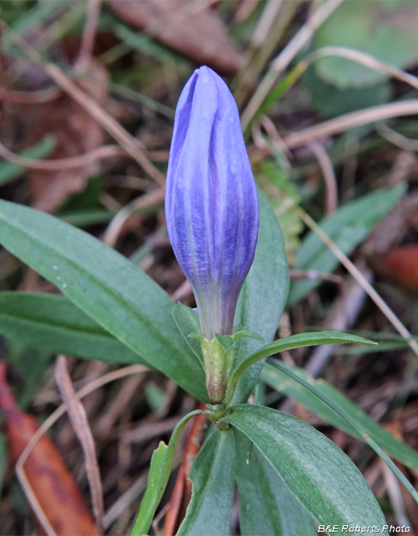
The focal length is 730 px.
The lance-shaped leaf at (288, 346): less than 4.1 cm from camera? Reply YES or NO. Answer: NO.
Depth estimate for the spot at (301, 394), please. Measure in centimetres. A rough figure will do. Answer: The depth is 11 cm.
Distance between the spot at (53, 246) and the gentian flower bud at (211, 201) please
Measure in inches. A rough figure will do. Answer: About 1 in apart.
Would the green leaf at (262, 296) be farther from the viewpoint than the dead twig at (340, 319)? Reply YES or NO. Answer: NO.
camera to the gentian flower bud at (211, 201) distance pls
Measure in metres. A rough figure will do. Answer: Close to 0.09 m.
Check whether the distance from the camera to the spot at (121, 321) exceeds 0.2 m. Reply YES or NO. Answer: NO.
